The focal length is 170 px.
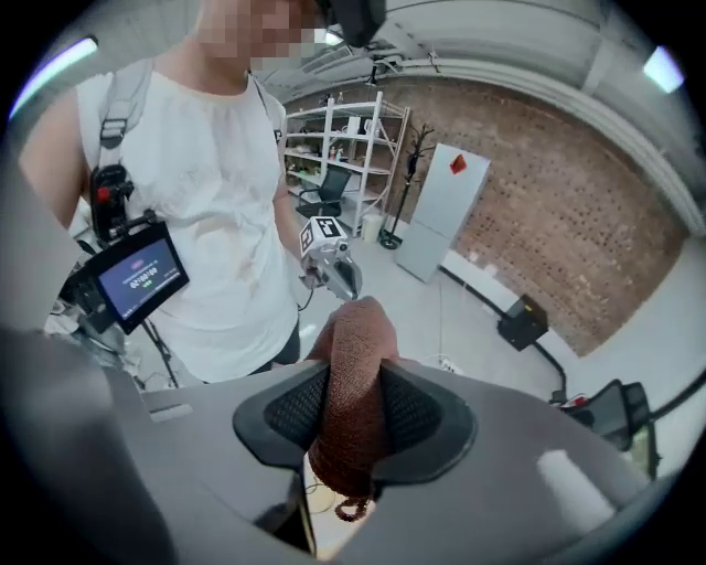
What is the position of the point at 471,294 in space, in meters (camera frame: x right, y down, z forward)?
(1.617, 0.229, 2.036)

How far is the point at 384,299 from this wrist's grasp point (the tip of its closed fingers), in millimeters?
1678

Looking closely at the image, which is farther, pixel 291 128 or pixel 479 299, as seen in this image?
pixel 291 128

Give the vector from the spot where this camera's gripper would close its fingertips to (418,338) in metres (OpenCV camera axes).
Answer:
(0.613, 0.526, 1.376)

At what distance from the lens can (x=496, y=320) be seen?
1.774 meters

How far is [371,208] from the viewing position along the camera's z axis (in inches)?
98.81

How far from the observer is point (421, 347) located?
142.2 cm

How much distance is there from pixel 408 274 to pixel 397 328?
2.688ft

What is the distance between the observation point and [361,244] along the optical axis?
237.8cm

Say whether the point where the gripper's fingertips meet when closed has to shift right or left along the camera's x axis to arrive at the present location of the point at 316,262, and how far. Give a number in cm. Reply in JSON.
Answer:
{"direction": "left", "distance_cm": 7.4}

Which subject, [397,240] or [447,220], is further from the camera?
[397,240]

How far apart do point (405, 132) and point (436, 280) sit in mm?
2179

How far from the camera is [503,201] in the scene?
4.750 feet

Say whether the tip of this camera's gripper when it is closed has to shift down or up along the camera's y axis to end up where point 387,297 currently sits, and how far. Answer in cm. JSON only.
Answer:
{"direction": "down", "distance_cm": 16.0}

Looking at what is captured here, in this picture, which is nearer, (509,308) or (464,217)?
(464,217)

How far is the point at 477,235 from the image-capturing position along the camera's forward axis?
6.056 feet

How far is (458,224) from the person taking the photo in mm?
1486

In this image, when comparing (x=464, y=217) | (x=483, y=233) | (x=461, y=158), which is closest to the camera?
(x=461, y=158)

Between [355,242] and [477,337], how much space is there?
198.2cm

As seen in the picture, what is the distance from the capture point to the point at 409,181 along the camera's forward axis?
6.831 ft

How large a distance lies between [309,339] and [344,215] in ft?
7.038

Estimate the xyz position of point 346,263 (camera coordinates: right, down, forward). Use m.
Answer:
(-0.017, -0.031, 0.356)

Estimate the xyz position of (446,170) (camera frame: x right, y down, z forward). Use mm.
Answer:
(885, -1041, 1337)

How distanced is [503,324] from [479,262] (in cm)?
87.3

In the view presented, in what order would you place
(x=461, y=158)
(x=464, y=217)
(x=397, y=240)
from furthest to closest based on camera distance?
(x=397, y=240)
(x=464, y=217)
(x=461, y=158)

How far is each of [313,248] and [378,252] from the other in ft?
6.714

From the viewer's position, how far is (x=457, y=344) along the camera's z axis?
58.15 inches
